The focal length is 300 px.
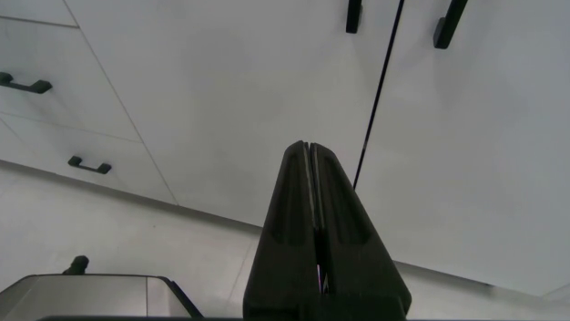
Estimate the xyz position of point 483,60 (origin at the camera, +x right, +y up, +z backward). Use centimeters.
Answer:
(20.2, 10.1, -30.0)

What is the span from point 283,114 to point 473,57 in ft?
0.76

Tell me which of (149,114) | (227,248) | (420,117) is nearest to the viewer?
(420,117)

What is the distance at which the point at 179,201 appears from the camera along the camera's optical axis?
28.18 inches

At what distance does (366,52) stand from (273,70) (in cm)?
11.3

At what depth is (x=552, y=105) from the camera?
0.32 m

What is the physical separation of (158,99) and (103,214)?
536mm

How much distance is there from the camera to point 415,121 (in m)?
0.38

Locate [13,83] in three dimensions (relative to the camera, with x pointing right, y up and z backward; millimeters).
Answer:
(-460, 131, -506)

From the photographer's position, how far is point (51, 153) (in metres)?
0.71

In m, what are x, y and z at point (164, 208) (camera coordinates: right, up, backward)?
(-0.337, -0.135, -0.837)

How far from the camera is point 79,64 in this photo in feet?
1.48

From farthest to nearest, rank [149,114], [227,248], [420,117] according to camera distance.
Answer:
[227,248]
[149,114]
[420,117]

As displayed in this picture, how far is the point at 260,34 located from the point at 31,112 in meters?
0.54

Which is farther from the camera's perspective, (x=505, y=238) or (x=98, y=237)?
(x=98, y=237)

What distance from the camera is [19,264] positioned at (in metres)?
0.74

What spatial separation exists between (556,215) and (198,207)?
67.0cm

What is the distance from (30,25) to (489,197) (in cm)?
70.7

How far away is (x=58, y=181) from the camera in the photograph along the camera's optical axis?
0.90 m

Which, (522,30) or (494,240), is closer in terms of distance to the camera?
(522,30)

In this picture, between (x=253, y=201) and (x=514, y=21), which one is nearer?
(x=514, y=21)

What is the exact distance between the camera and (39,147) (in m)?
0.70

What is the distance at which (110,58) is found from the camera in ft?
1.39
